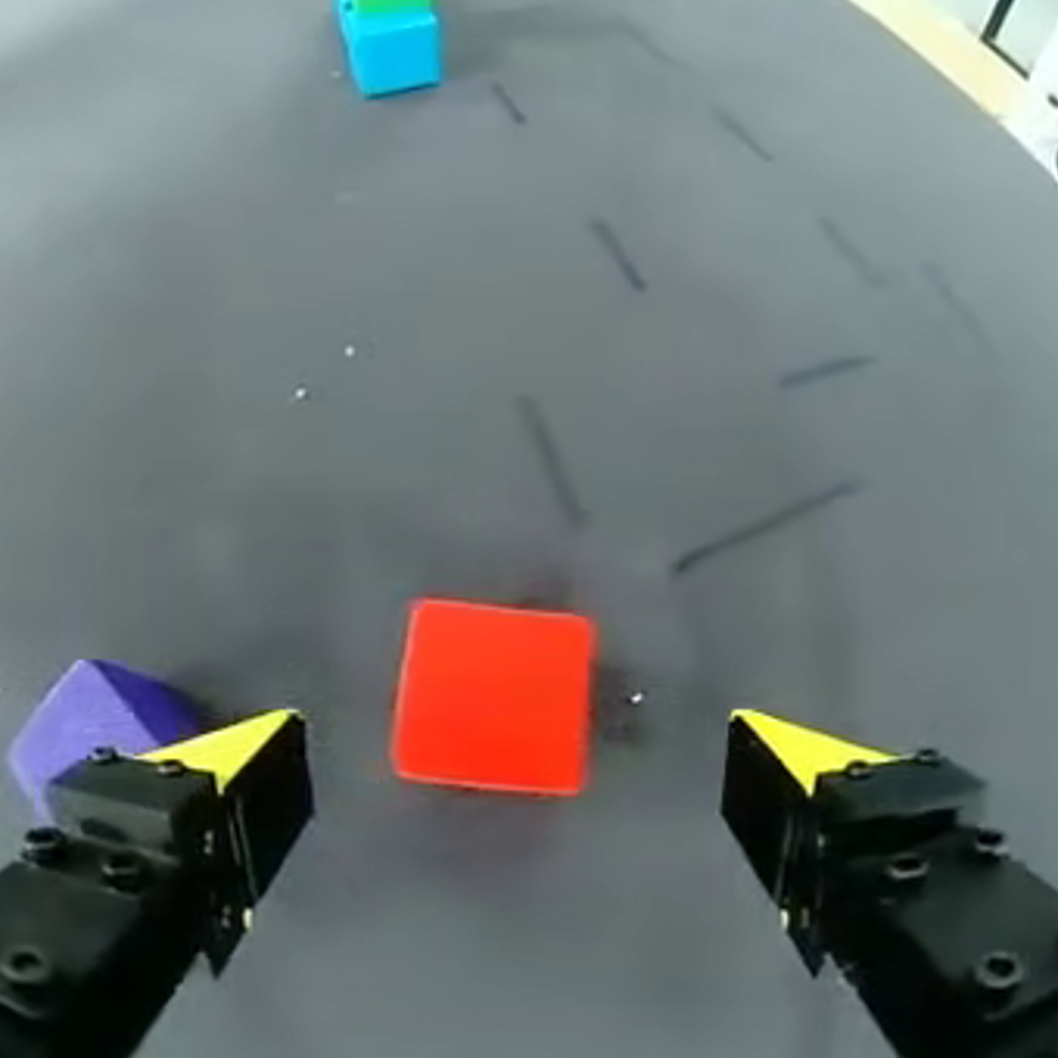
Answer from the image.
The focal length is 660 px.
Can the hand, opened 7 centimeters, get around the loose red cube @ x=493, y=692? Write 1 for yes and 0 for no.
1
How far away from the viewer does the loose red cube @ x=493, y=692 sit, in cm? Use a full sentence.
The distance between the lens and the loose red cube @ x=493, y=692 is 10.2 centimeters.
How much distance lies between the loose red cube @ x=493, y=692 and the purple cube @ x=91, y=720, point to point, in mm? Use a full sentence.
The loose red cube @ x=493, y=692 and the purple cube @ x=91, y=720 sit about 74 millimeters from each other.
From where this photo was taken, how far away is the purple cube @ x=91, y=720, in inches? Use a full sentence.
The purple cube @ x=91, y=720 is at a depth of 3.6 inches.
